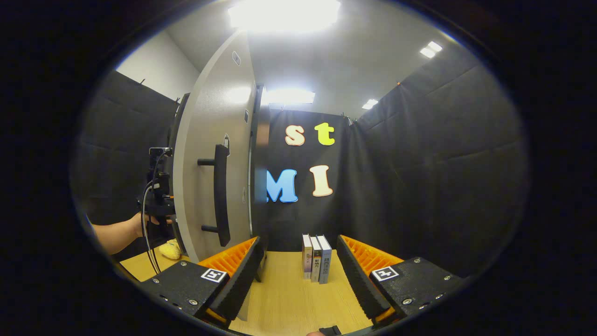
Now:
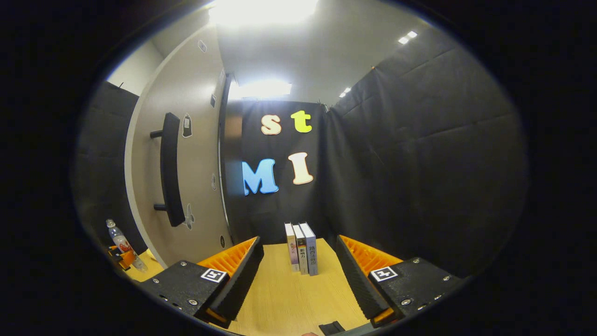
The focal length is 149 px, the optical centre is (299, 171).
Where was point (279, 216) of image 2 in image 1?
[296, 226]
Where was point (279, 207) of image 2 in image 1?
[297, 217]
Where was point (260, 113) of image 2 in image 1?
[285, 122]
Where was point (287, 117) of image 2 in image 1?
[310, 129]
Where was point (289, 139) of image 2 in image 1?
[312, 151]
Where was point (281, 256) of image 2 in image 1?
[294, 264]
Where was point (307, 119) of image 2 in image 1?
[330, 131]
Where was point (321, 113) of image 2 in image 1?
[344, 126]
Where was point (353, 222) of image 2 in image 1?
[367, 236]
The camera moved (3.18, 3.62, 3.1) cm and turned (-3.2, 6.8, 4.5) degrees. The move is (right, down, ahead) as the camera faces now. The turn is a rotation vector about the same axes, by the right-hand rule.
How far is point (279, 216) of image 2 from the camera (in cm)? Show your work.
Same point in image 1: (296, 226)
Lens distortion: too large to triangulate
Depth by eye: about 113.6 cm
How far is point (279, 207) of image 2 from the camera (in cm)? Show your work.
Same point in image 1: (297, 217)
Lens distortion: too large to triangulate
Depth by eye: about 115.5 cm
